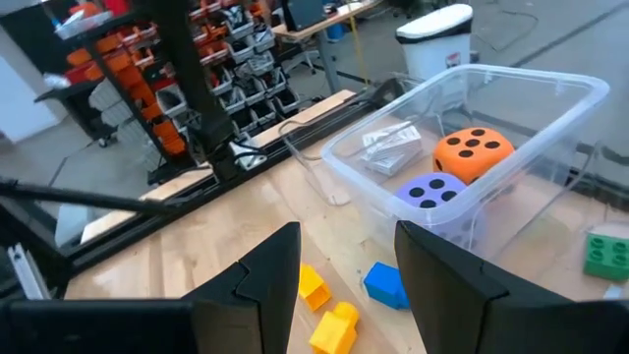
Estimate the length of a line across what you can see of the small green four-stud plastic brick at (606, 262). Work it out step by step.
Physical span ≈ 4.0 cm
Edge pixels: (605, 277), (610, 236)
Span in pixels = √((610 - 605)² + (277 - 236)²) = 41 px
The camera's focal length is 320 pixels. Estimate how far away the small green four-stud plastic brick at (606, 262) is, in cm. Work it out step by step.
Depth = focal length × physical span / span in pixels = 320 × 4.0 / 41 = 31.2 cm
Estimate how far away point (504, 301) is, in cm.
5.5
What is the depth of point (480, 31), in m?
3.129
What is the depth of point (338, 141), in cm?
39.4
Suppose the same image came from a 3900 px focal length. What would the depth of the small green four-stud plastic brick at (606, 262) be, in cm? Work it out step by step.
Depth = focal length × physical span / span in pixels = 3900 × 4.0 / 41 = 380.5 cm
